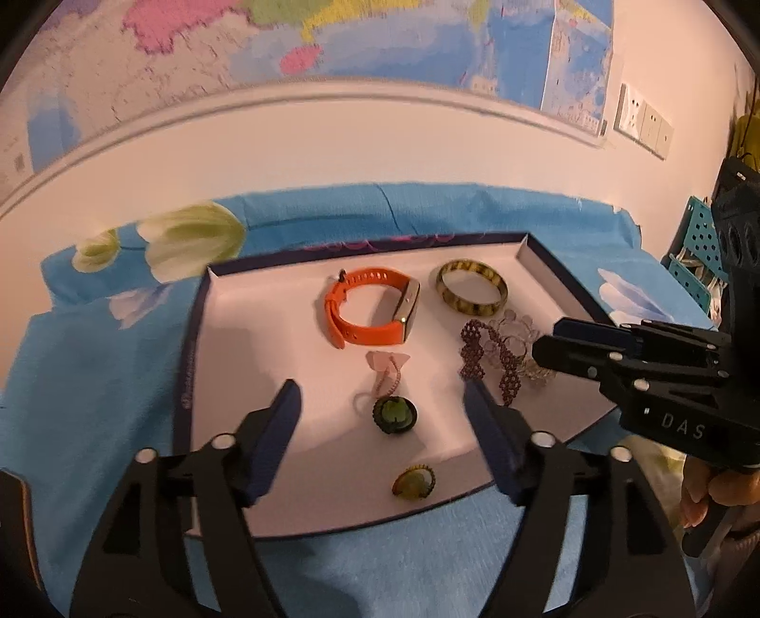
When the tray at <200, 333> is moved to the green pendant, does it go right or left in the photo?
right
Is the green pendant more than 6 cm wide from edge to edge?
no
